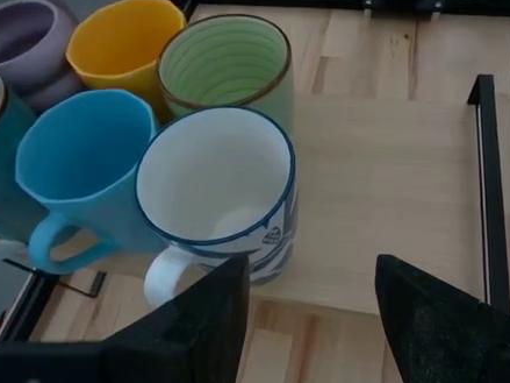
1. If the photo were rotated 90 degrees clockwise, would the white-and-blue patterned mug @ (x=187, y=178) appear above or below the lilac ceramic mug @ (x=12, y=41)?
below
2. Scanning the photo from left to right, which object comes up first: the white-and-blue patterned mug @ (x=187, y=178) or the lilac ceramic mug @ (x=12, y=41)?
the lilac ceramic mug
